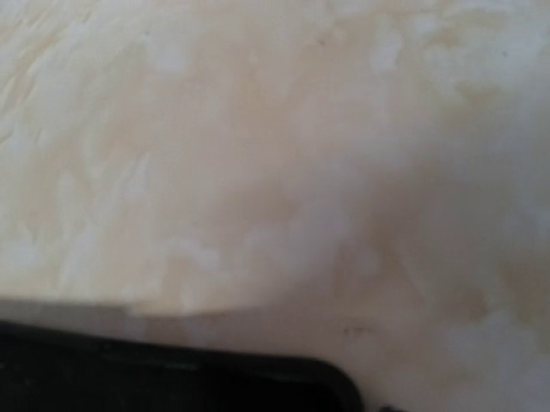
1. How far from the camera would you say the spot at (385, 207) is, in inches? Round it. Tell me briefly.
In this image, the depth of the spot at (385, 207) is roughly 4 inches.
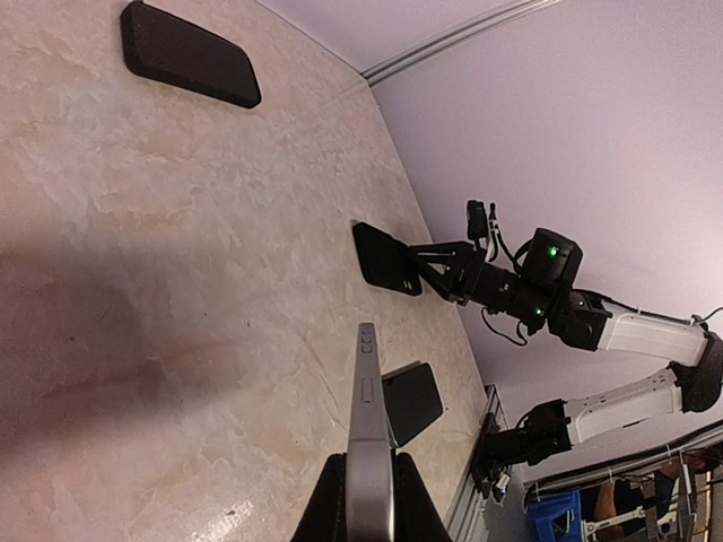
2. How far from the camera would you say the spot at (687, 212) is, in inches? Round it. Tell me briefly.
In this image, the depth of the spot at (687, 212) is roughly 24 inches.
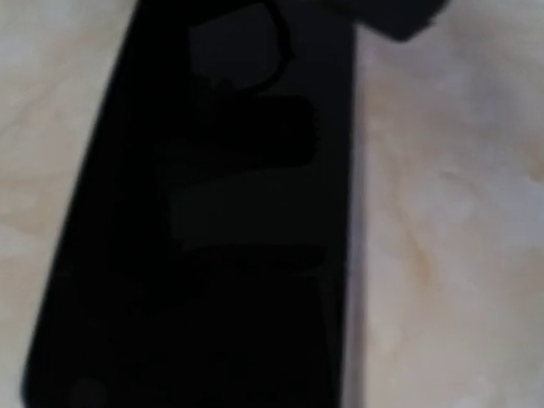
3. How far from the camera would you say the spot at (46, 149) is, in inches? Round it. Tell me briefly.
In this image, the depth of the spot at (46, 149) is roughly 7 inches.
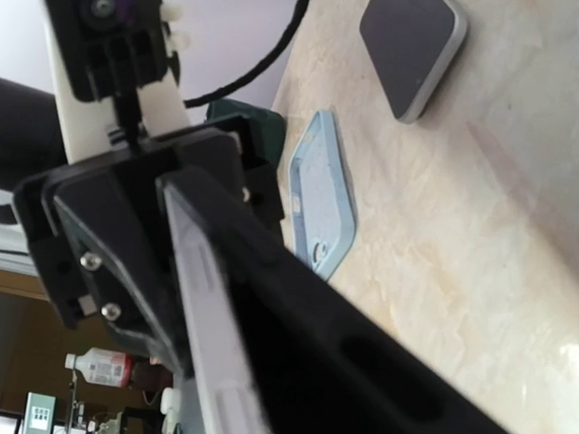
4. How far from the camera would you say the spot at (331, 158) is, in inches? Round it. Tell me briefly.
In this image, the depth of the spot at (331, 158) is roughly 15 inches.
